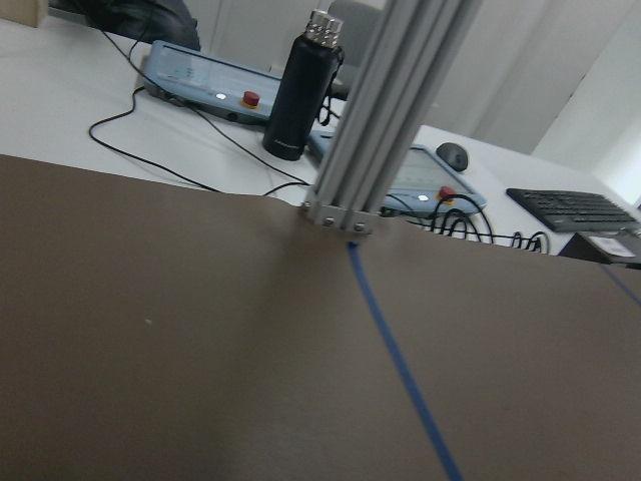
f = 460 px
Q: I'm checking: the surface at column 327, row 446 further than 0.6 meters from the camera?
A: no
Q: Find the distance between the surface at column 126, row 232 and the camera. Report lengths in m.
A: 0.330 meters
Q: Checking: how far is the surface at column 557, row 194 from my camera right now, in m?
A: 0.943 meters
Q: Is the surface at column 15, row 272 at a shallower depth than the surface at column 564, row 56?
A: yes
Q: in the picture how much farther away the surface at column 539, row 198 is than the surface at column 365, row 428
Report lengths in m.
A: 0.622 meters
